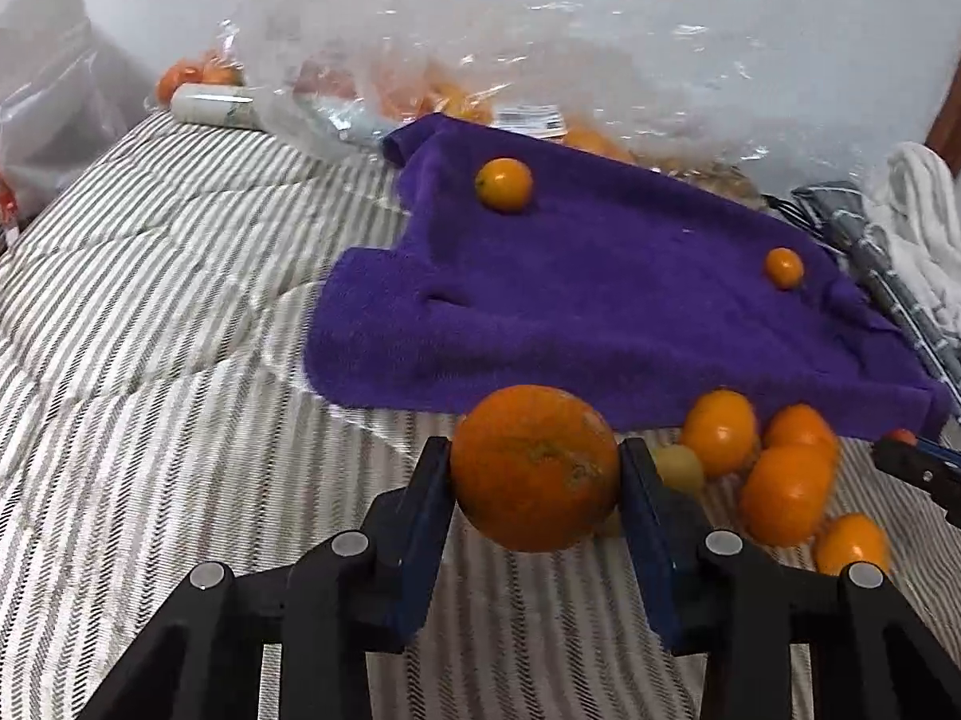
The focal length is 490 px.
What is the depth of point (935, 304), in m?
0.355
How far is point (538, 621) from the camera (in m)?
0.127
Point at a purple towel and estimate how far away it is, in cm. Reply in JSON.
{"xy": [629, 292], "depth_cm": 27.1}
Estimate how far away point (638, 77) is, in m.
0.414
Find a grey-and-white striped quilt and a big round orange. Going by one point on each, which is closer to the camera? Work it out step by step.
Grey-and-white striped quilt: pixel (119, 357), depth: about 13.8 cm
Big round orange: pixel (531, 457), depth: about 9.8 cm
Compare the depths: 9.8 < 13.8
Closer: big round orange
